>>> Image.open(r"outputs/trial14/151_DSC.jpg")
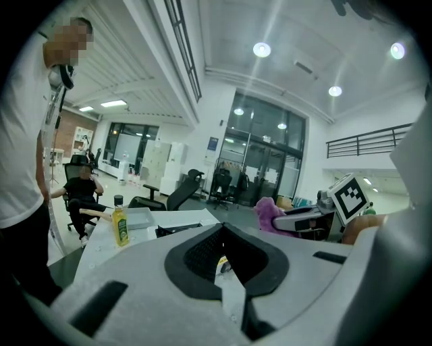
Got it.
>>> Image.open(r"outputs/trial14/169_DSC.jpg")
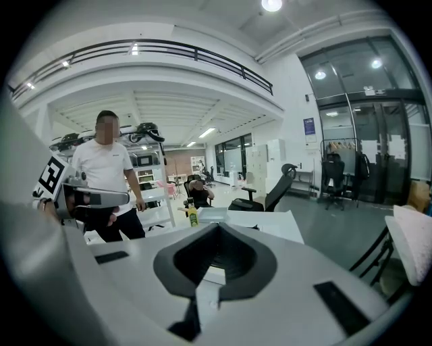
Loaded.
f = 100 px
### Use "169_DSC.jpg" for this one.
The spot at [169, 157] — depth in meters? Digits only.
5.42

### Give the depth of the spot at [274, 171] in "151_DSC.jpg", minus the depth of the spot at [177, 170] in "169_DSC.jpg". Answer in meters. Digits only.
-1.89

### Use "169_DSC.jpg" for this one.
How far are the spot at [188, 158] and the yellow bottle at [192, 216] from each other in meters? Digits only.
5.65

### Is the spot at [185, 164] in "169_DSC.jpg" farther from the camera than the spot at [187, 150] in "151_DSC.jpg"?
yes

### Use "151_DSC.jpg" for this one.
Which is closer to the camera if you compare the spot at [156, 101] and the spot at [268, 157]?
spot at [156, 101]

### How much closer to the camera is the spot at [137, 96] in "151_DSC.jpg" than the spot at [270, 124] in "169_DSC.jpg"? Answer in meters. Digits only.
1.09

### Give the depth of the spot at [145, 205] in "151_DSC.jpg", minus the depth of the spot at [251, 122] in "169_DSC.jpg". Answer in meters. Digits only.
-2.83

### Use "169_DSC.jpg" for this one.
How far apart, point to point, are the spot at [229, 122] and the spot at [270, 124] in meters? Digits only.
1.54

